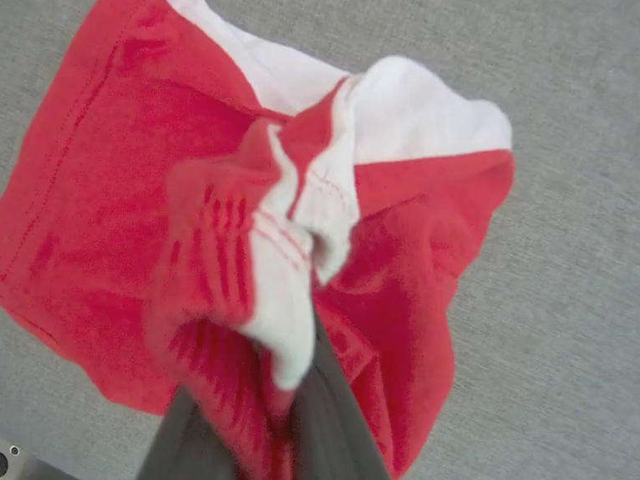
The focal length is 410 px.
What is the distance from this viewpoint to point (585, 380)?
180 mm

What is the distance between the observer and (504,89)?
0.172 metres

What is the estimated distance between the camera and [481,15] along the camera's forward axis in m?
0.171

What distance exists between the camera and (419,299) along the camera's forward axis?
0.134 m

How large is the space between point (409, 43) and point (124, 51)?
113mm

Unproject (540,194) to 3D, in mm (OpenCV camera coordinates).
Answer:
(84, -18, 175)

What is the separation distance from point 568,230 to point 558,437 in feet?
0.274

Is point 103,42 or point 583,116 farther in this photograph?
point 583,116

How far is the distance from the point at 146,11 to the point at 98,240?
93 millimetres

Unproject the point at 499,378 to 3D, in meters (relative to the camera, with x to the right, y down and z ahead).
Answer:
(0.071, 0.056, 0.179)

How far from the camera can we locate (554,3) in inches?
6.83

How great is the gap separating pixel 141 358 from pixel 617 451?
19.8 centimetres

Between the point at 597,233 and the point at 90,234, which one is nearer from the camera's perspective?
the point at 90,234

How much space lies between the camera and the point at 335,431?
2.43 inches

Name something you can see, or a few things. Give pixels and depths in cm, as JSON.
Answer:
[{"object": "garment", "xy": [107, 187], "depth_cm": 15.6}]

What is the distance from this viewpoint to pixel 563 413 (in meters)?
0.181

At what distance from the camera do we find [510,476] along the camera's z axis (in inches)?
7.21
